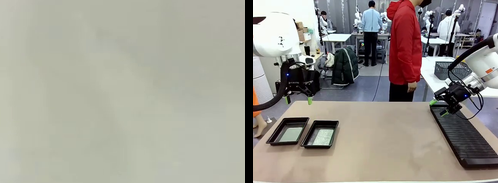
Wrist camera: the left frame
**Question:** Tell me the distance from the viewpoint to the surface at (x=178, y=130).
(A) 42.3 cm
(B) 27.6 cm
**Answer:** B

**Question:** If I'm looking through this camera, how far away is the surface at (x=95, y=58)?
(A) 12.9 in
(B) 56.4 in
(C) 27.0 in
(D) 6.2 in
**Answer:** A

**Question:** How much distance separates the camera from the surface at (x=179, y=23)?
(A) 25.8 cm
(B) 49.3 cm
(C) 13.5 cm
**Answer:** A

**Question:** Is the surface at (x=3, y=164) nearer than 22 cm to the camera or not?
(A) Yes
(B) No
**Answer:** B

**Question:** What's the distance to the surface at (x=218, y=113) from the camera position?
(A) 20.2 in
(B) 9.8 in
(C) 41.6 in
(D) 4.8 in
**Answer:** B

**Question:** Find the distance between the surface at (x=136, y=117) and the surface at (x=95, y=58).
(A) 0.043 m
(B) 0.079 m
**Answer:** B

